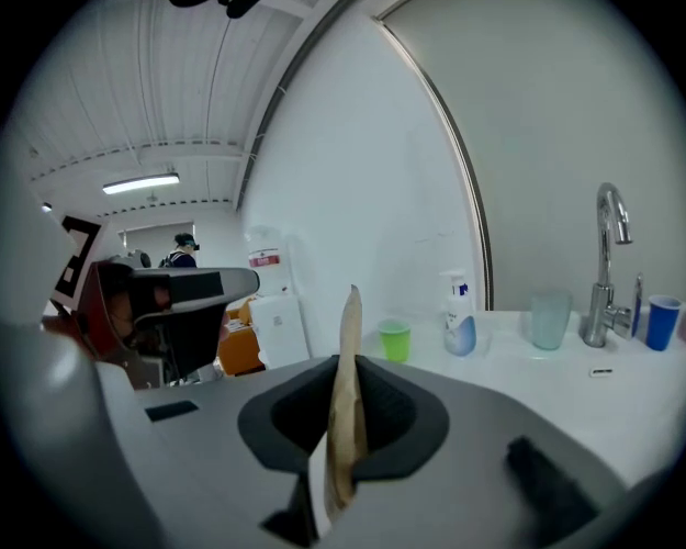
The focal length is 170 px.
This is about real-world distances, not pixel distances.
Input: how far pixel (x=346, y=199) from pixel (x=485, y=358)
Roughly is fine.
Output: ~679 millimeters
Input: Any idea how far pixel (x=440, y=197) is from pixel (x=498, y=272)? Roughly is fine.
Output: ~288 millimeters
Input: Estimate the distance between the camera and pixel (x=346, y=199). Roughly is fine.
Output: ~649 millimeters
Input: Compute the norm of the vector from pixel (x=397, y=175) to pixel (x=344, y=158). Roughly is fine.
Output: ~305 millimeters
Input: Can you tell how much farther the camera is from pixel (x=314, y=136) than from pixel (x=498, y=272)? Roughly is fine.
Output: ~399 millimeters
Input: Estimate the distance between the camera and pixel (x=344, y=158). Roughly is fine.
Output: ~622 millimeters
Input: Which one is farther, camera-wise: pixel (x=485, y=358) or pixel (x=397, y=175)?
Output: pixel (x=397, y=175)
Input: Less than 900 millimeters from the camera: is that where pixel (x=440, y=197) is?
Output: yes
